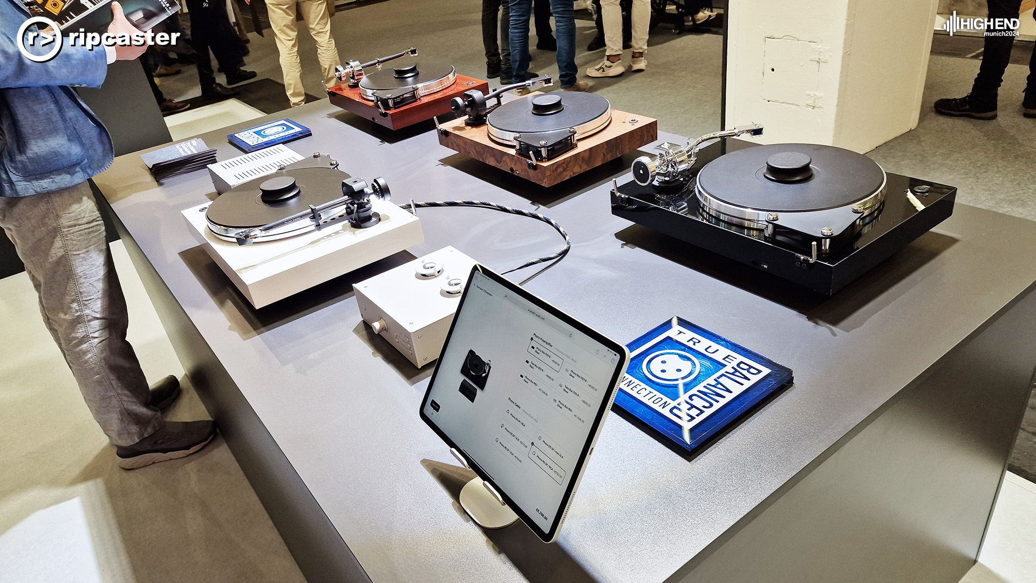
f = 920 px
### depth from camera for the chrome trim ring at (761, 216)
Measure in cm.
136.3

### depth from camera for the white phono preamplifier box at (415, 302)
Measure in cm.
139.5

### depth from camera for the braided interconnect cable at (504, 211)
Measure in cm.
181.7

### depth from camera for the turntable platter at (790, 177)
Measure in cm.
141.4

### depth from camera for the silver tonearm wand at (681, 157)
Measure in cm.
155.0

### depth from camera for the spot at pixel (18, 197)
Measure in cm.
177.6

